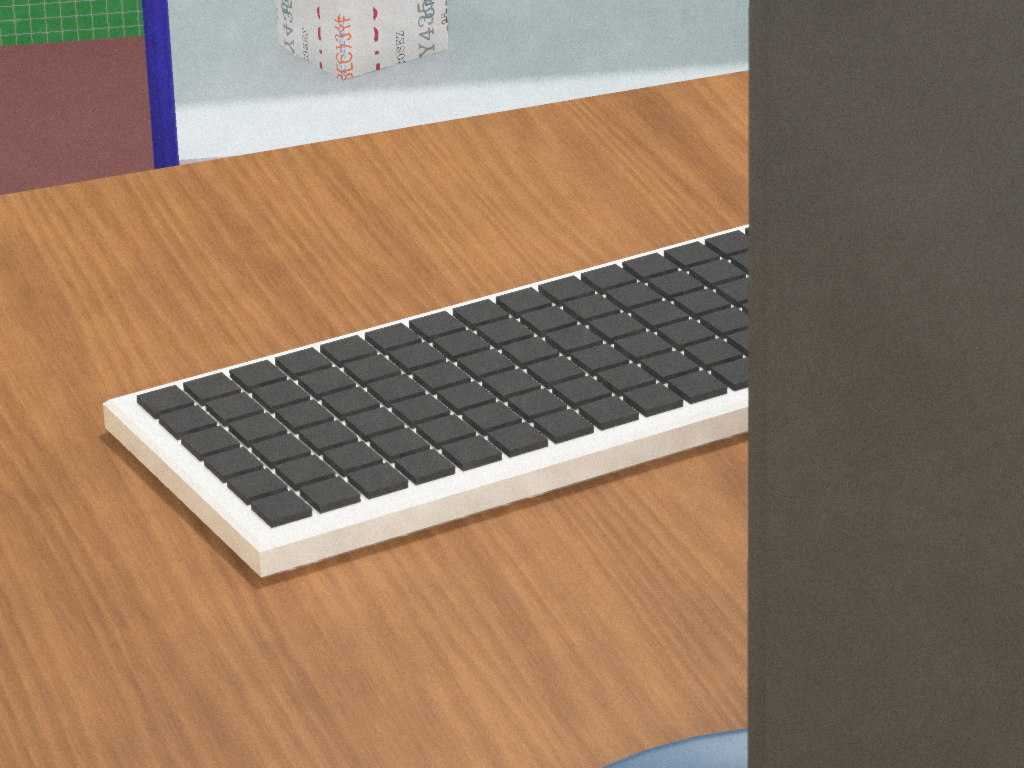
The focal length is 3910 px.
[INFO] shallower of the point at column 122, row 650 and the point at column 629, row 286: the point at column 122, row 650
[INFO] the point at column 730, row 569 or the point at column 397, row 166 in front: the point at column 730, row 569
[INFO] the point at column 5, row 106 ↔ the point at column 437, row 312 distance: 2.1 m
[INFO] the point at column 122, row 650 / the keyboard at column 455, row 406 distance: 0.2 m
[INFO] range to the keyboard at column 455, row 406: 1.4 m
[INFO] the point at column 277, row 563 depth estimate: 1.4 m
